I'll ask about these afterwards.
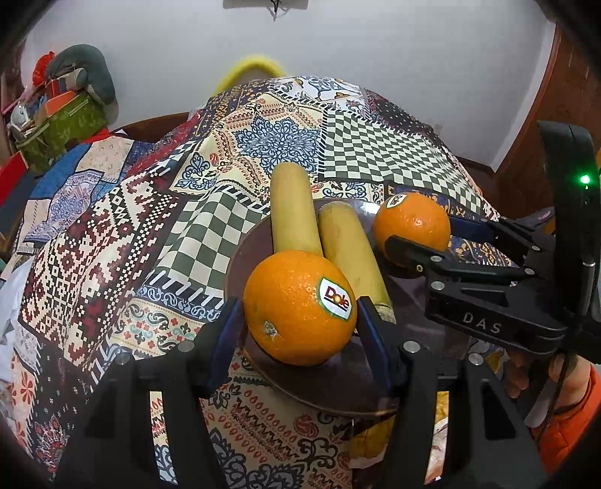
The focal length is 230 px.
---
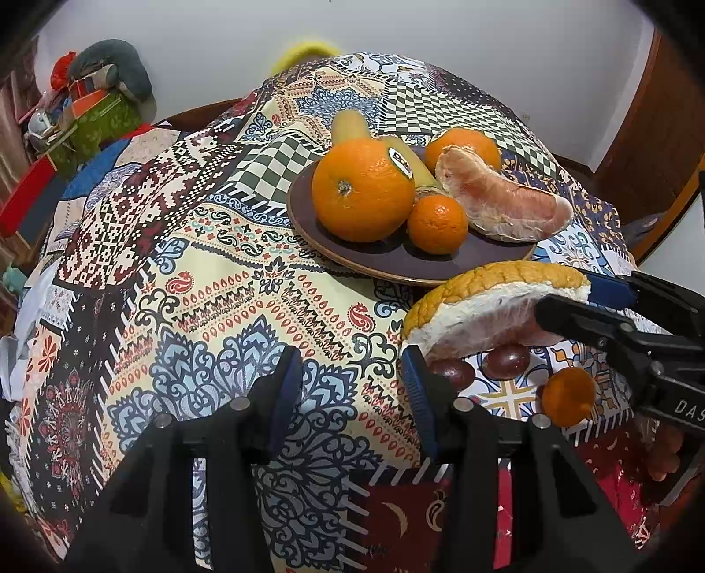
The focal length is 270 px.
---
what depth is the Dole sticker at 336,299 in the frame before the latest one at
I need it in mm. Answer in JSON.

{"estimate_mm": 99}

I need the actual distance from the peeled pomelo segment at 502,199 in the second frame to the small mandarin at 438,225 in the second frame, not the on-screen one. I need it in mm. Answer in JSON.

{"estimate_mm": 58}

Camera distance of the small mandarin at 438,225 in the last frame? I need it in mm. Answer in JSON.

{"estimate_mm": 141}

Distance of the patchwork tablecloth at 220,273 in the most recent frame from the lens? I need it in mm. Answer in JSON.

{"estimate_mm": 145}

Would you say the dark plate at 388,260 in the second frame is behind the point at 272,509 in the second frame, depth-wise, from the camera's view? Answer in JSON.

{"estimate": true}

